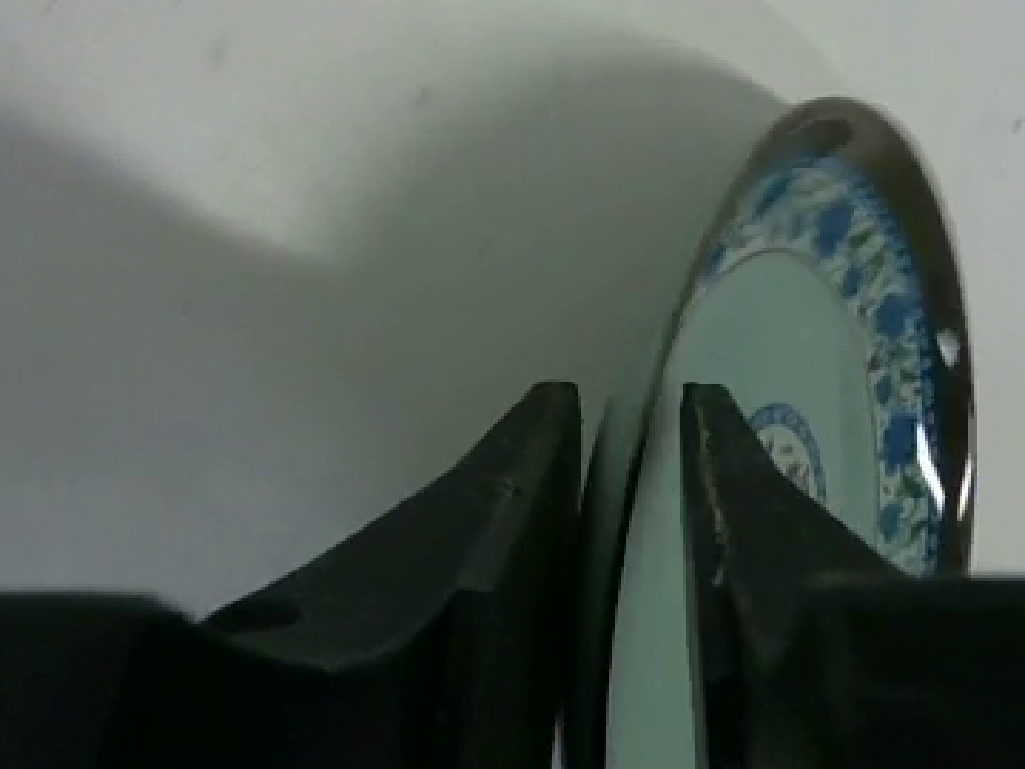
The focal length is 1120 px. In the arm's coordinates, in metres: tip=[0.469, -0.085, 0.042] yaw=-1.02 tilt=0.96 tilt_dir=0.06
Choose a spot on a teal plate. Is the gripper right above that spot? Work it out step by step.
Teal plate: at (818, 357)
Going straight down, the gripper lands at: (506, 373)
Gap right in the image: about 0.051 m
Gap up in the image: about 0.001 m
Image right, in the arm's axes = (cos(yaw), sin(yaw)) = (cos(-1.02), sin(-1.02)) = (0.523, -0.852)
Image up, in the arm's axes = (-sin(yaw), cos(yaw)) = (0.852, 0.523)
Move = gap right * image right + gap up * image up = 0.051 * (0.523, -0.852) + 0.001 * (0.852, 0.523) = (0.028, -0.043) m
Target = tip + move = (0.469, -0.085) + (0.028, -0.043) = (0.497, -0.128) m
Length of the move = sqrt(0.028^2 + (-0.043)^2) = 0.051 m
Lined up (within 0.02 m)? 0.051 >= 0.02, so no
